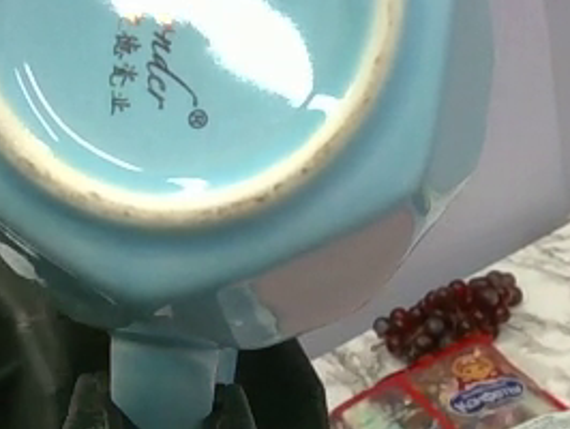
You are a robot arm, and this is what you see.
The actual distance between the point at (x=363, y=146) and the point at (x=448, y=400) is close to 681 mm.
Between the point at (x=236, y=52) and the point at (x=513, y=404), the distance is 679 mm.
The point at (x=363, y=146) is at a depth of 85 mm.
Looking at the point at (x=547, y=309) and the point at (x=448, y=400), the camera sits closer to the point at (x=448, y=400).
